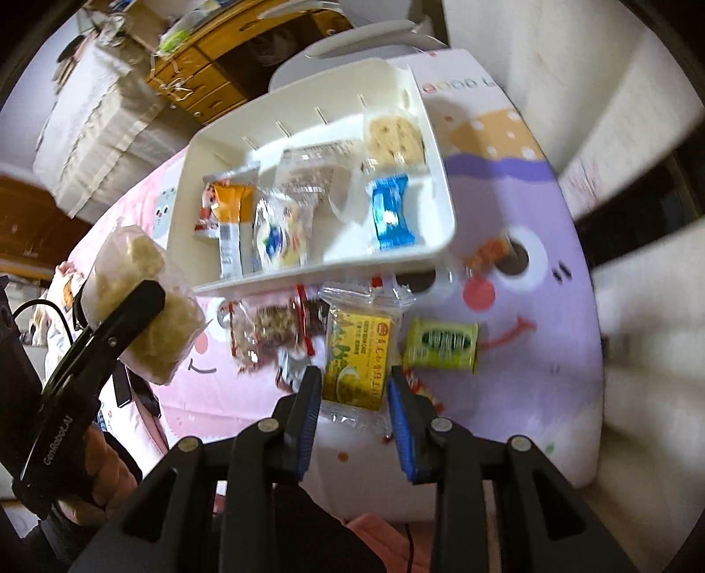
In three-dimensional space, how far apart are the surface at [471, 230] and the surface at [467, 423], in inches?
About 7.7 inches.
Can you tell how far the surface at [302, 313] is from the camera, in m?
About 0.271 meters.
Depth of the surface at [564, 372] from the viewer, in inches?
About 8.2 inches.
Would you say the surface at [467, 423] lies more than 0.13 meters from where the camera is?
Yes.
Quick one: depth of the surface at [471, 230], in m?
About 0.252 meters.
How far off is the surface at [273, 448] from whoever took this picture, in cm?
About 7.0 centimeters.
